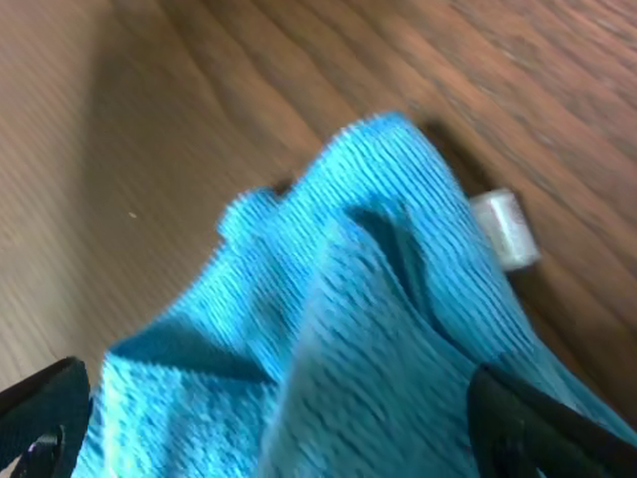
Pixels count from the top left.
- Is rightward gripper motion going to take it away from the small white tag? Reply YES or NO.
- NO
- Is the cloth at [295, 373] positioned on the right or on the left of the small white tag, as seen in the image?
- left
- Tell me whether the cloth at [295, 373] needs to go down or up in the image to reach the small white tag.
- up
